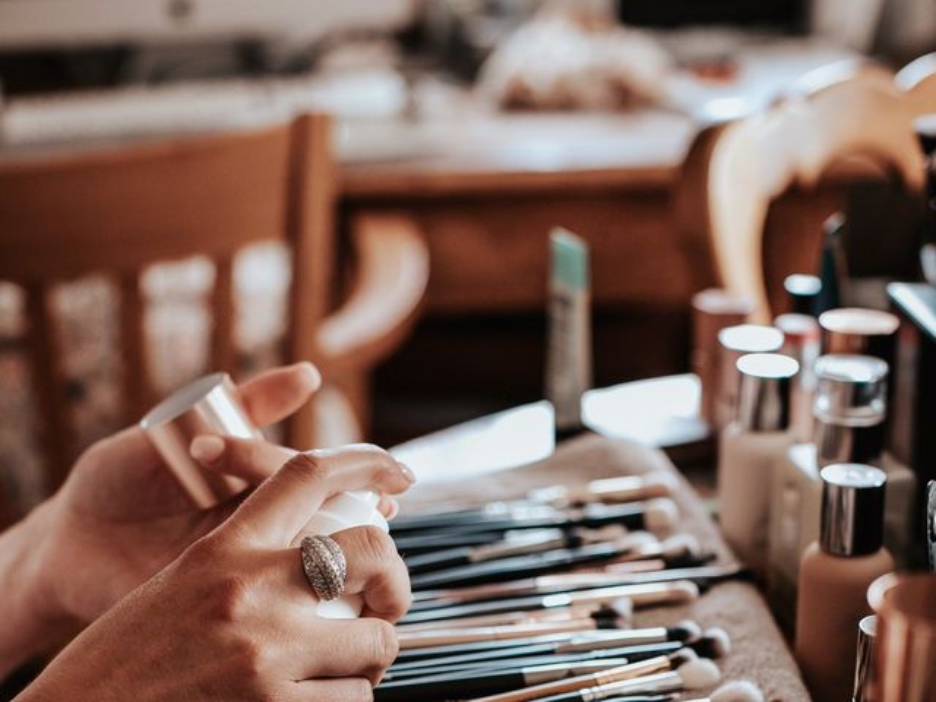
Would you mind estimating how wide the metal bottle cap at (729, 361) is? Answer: about 1.0 in
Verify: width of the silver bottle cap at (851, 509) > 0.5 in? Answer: yes
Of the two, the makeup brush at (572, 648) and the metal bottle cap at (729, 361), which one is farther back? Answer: the metal bottle cap
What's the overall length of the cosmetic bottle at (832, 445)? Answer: about 4.6 in
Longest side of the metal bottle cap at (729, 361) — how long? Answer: about 2.2 in
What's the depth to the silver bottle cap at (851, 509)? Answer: about 27.2 in
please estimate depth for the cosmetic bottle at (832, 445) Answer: about 29.4 in
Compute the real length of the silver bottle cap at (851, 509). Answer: about 1.4 in
